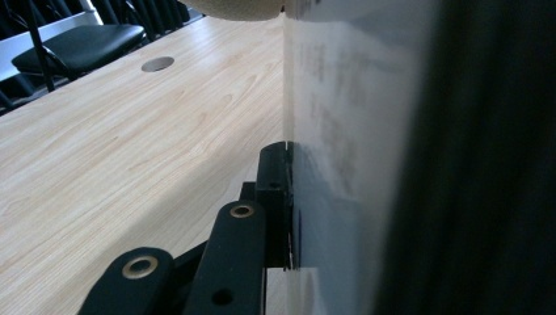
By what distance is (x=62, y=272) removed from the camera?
0.192 metres

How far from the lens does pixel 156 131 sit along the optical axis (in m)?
0.300

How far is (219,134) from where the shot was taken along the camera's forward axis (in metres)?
0.284

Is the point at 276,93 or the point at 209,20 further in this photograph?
the point at 209,20

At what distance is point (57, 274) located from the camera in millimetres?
191

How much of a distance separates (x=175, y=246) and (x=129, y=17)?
5.057 ft

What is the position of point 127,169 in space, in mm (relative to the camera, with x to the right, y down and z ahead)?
(-138, 11, 260)

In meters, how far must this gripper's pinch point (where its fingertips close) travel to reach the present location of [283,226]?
0.028

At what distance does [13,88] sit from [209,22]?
1749mm

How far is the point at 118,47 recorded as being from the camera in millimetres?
1034

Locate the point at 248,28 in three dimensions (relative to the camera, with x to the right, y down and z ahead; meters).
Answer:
(-0.051, -0.226, 0.496)

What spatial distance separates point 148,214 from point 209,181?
2.06 inches

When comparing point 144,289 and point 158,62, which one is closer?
point 144,289

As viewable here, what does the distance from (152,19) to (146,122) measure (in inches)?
86.36

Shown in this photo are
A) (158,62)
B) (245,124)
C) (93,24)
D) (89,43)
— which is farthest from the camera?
(93,24)

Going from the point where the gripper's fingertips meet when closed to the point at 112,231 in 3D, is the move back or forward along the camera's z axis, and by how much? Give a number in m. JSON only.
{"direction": "forward", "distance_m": 0.099}

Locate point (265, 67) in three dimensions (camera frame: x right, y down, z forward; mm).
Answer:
(-16, -120, 379)

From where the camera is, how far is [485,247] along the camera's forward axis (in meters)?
0.039

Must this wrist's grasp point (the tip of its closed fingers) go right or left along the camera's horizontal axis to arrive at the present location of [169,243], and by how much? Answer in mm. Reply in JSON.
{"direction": "left", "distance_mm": 86}

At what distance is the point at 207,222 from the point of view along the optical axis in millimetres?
209

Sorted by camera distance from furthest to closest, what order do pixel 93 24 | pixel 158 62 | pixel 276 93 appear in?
pixel 93 24 > pixel 158 62 > pixel 276 93

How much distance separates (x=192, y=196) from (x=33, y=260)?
0.117 m

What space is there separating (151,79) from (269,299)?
0.343 metres

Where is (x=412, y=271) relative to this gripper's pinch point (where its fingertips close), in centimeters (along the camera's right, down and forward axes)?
(1.0, 0.9, -7.3)

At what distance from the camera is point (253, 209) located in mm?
82

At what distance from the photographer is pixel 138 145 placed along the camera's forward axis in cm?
28.7

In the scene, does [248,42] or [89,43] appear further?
[89,43]
